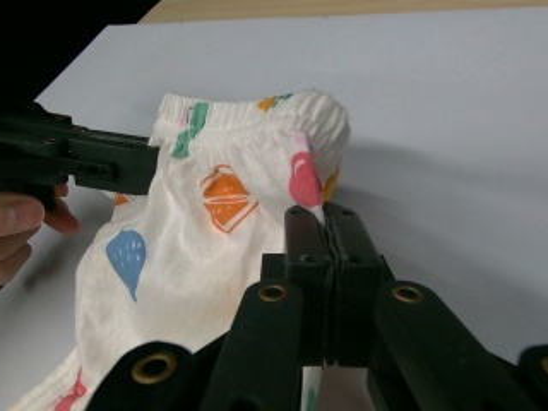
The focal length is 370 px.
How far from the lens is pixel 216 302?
0.410 ft

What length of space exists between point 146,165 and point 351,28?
161 mm

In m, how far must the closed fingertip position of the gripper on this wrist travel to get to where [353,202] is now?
0.06

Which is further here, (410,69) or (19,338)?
(19,338)

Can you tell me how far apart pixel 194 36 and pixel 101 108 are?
4.57 inches

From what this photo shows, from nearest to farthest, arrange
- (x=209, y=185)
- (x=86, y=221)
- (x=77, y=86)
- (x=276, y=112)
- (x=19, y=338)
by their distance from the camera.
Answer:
(x=276, y=112) → (x=209, y=185) → (x=19, y=338) → (x=86, y=221) → (x=77, y=86)

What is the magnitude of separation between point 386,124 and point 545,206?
0.08 metres

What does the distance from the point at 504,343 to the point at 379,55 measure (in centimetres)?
16.3

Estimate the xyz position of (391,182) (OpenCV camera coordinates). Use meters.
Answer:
(0.050, -0.010, 0.158)

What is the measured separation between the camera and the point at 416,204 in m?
0.15

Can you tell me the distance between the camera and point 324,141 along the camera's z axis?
121 millimetres

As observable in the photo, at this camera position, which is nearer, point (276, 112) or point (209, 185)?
point (276, 112)

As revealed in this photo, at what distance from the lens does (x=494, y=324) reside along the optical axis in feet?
0.36

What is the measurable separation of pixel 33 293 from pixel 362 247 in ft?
0.79

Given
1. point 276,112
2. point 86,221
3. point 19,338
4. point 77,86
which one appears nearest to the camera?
point 276,112

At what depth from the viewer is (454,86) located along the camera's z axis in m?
0.17

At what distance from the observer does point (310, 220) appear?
100 millimetres

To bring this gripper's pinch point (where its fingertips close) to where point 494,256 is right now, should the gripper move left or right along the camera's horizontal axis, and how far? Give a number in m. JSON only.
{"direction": "right", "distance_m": 0.063}

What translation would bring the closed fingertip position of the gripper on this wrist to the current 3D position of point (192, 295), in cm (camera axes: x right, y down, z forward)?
(-3.9, 2.5, 1.7)

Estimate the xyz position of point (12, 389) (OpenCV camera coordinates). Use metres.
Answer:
(-0.138, 0.098, 0.198)

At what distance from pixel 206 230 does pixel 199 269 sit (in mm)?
16

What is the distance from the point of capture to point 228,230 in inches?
5.34

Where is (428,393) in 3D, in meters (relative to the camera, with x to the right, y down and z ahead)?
(0.021, 0.026, 0.050)

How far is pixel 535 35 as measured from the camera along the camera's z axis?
0.17m

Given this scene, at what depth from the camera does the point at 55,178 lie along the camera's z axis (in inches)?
6.79

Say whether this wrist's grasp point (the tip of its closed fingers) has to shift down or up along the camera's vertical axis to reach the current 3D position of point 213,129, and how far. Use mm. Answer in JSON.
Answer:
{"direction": "up", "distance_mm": 37}

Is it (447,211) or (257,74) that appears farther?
(257,74)
